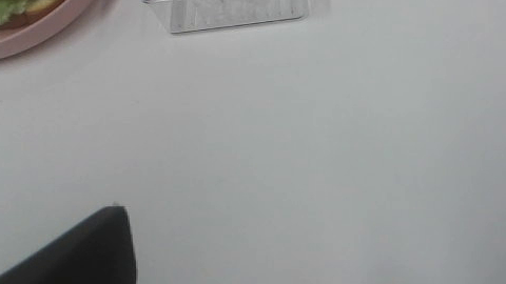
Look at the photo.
fingertip advance needed to reach the plate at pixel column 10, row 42 = 31.4 cm
the plate offset left or right of the gripper = Left by 24.3 cm
